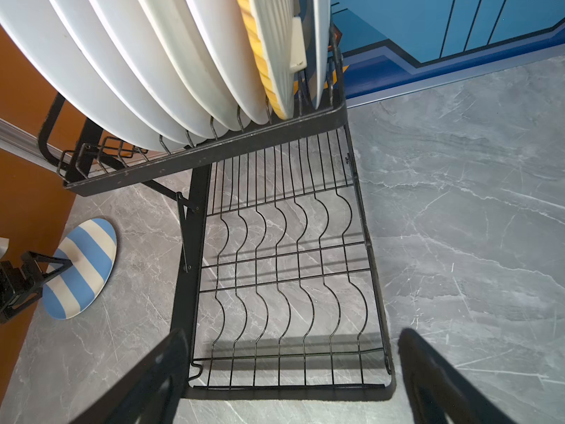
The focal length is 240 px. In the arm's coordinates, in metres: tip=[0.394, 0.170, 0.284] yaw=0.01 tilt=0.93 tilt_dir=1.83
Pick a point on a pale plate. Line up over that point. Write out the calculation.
Pale plate: at (27, 16)
Where the gripper would land: (355, 330)
Gap right in the picture: about -0.121 m
Gap up in the picture: about 0.138 m
Picture right, in the arm's axes = (cos(yaw), sin(yaw)) = (cos(0.01), sin(0.01)) = (1.000, 0.010)
Picture up, in the arm's axes = (-sin(yaw), cos(yaw)) = (-0.010, 1.000)
Move = gap right * picture right + gap up * picture up = -0.121 * (1.000, 0.010) + 0.138 * (-0.010, 1.000) = (-0.122, 0.137) m
Target = tip + move = (0.394, 0.170) + (-0.122, 0.137) = (0.272, 0.307) m
Length of the move = sqrt((-0.122)^2 + 0.137^2) = 0.183 m
Already lined up (within 0.02 m)? 0.183 >= 0.02, so no
